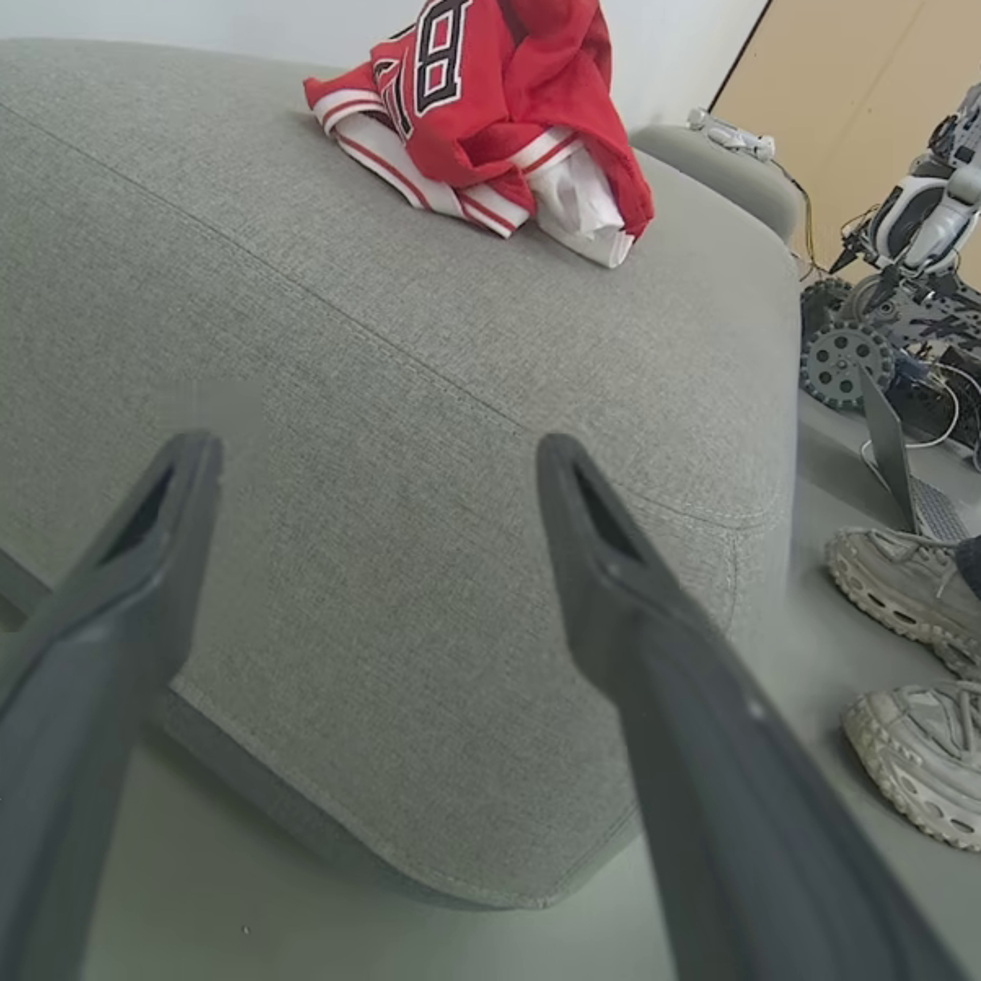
Operator: Hey, how wide's the garment near x=471, y=111?
A) 40 mm
B) 63 mm
C) 101 mm
D) 161 mm
Robot: D
Operator: Depth of the garment near x=471, y=111 from the viewer?
A) 718 mm
B) 384 mm
Robot: B
